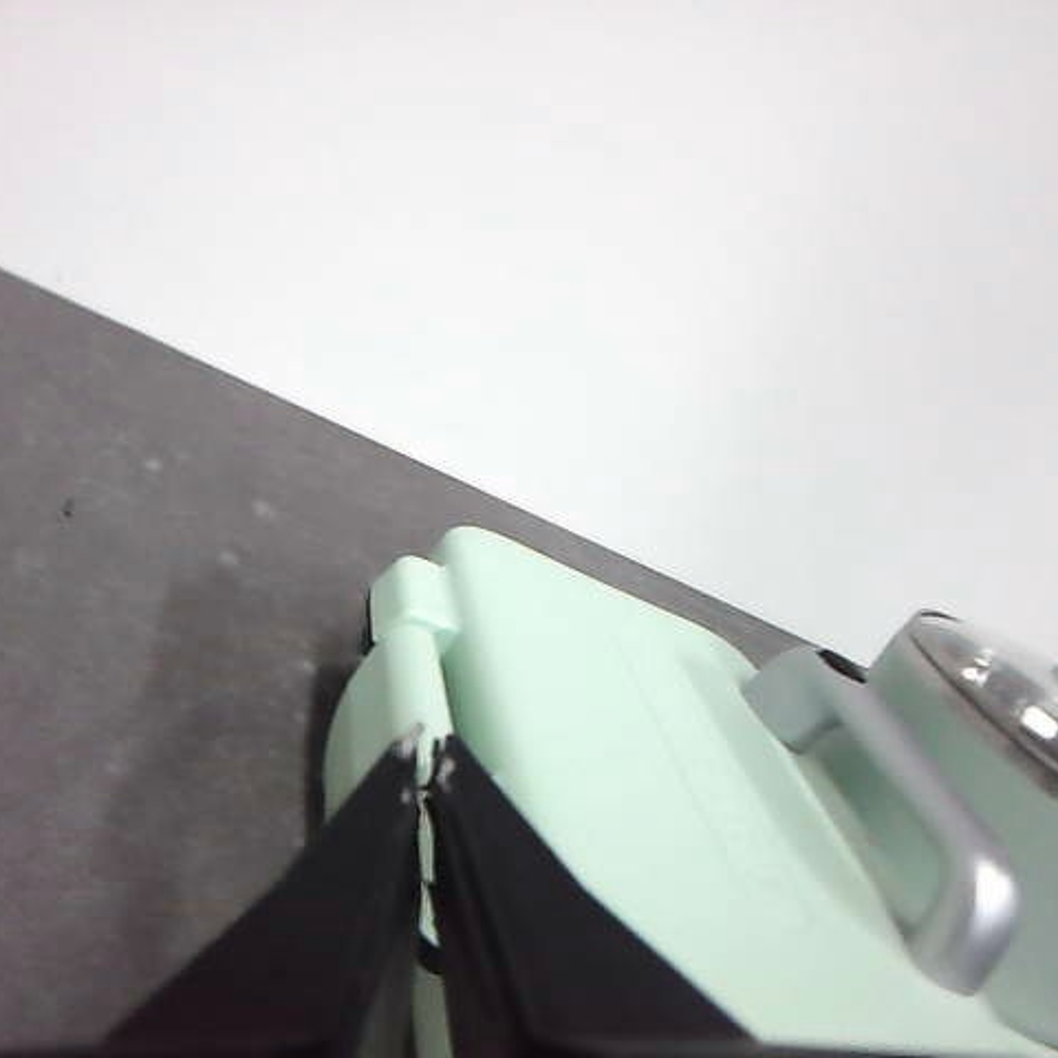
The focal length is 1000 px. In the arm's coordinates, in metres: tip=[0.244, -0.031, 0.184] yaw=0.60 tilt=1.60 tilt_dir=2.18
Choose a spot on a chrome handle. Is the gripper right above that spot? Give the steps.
Chrome handle: at (803, 693)
Going straight down, the gripper lands: below the image
Gap right in the image ≈ 0.183 m
Gap up in the image ≈ 0.239 m
Image right, in the arm's axes = (cos(yaw), sin(yaw)) = (cos(0.60), sin(0.60)) = (0.825, 0.565)
Image up, in the arm's axes = (-sin(yaw), cos(yaw)) = (-0.565, 0.825)
Move = gap right * image right + gap up * image up = 0.183 * (0.825, 0.565) + 0.239 * (-0.565, 0.825) = (0.016, 0.301) m
New position = tip + move = (0.244, -0.031) + (0.016, 0.301) = (0.260, 0.270) m
Distance to move = sqrt(0.016^2 + 0.301^2) = 0.301 m
Lined up (within 0.02 m)? 0.301 >= 0.02, so no
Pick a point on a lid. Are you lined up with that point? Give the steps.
Lid: at (1054, 710)
Going straight down, the gripper lands: below the image
Gap right in the image ≈ 0.277 m
Gap up in the image ≈ 0.243 m
Image right, in the arm's axes = (cos(yaw), sin(yaw)) = (cos(0.60), sin(0.60)) = (0.825, 0.565)
Image up, in the arm's axes = (-sin(yaw), cos(yaw)) = (-0.565, 0.825)
Move = gap right * image right + gap up * image up = 0.277 * (0.825, 0.565) + 0.243 * (-0.565, 0.825) = (0.091, 0.357) m
New position = tip + move = (0.244, -0.031) + (0.091, 0.357) = (0.335, 0.326) m
Distance to move = sqrt(0.091^2 + 0.357^2) = 0.368 m
Lined up (within 0.02 m)? 0.368 >= 0.02, so no
